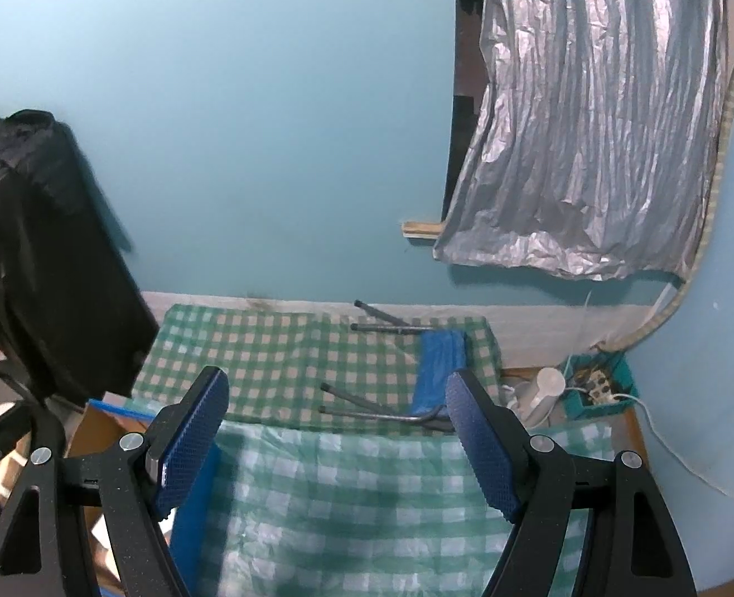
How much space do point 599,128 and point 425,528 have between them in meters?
0.899

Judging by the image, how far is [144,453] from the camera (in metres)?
0.066

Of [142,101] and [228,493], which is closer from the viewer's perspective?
[228,493]

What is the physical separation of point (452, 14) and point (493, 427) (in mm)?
764

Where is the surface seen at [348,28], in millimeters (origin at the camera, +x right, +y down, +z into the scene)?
(-24, -555, 550)

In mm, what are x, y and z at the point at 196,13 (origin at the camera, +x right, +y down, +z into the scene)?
(-363, -632, 493)

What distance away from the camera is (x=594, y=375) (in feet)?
4.061

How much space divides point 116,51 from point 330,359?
108.1 centimetres

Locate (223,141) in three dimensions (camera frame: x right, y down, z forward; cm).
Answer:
(-35.1, -39.0, 73.7)

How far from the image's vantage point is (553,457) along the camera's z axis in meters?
0.072

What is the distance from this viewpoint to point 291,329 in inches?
43.38

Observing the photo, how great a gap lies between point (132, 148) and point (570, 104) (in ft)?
3.707

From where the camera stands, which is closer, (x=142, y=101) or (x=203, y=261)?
(x=142, y=101)

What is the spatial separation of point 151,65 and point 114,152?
1.007 ft

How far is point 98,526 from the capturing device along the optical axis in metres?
0.344

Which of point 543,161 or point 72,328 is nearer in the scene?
point 543,161

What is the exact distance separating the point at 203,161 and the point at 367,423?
818 mm

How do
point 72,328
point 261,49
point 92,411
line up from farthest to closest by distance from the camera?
point 72,328, point 261,49, point 92,411

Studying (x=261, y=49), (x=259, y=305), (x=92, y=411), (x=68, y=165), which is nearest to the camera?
(x=92, y=411)

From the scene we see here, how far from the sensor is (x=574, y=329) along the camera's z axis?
1182 millimetres

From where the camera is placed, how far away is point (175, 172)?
0.794 metres

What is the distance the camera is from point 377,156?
766 millimetres

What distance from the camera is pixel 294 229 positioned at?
92.9 cm
